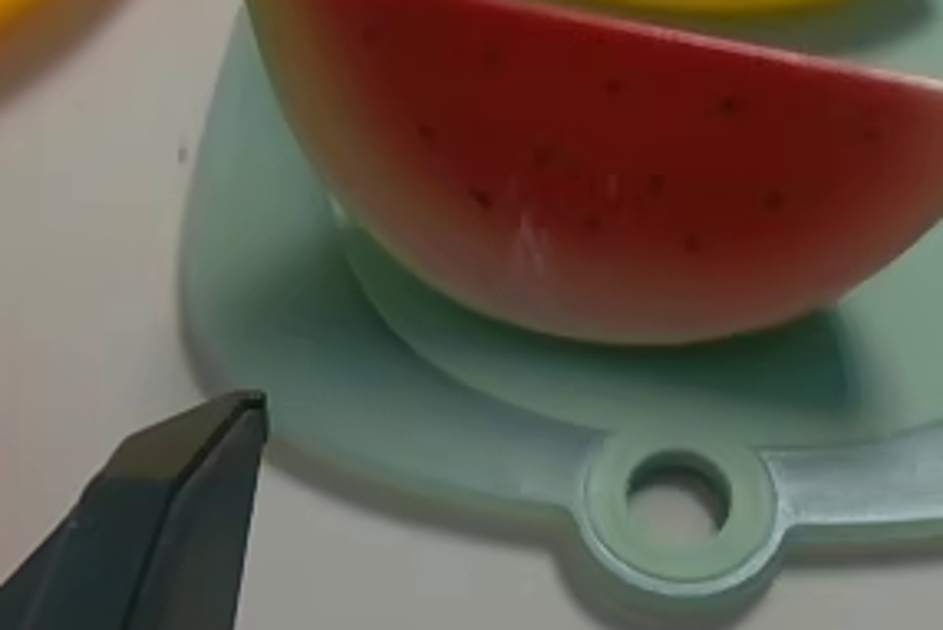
Operator: What distance separates the watermelon at column 621, row 156 from the camera (inches)? No need to be exact.
Robot: 8
Operator: Give an estimate of the overall length of the watermelon at column 621, row 156. Report lengths in inches. No need to be exact.
Robot: 4
